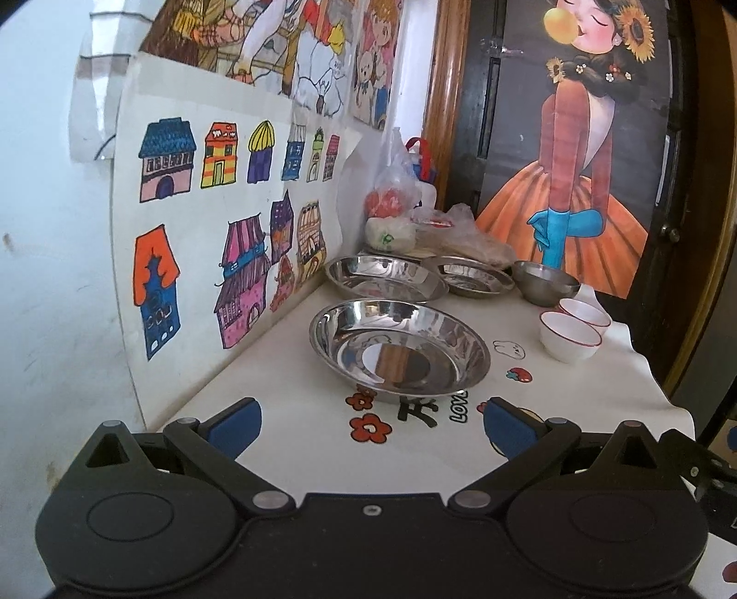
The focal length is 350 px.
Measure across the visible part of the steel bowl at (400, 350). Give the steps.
Physical size ≈ 15.9 cm
Edge pixels: (309, 336), (489, 368)
Size in the image = √((489 - 309)² + (368 - 336)²) = 183 px
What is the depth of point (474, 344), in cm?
32.5
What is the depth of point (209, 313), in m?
0.25
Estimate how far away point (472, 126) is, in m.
0.87
